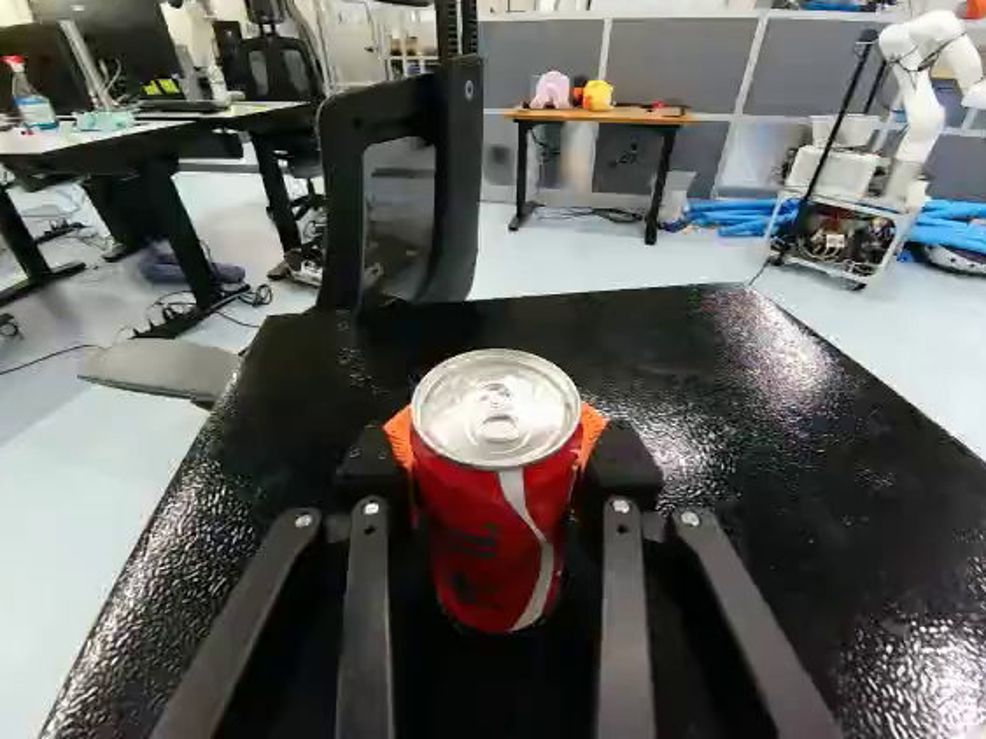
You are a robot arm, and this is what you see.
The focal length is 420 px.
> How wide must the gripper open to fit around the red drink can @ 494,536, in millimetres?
50 millimetres
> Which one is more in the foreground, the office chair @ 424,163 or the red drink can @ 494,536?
the red drink can
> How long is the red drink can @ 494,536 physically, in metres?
0.111 metres
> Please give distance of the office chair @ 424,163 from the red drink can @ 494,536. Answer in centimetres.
50.3 centimetres
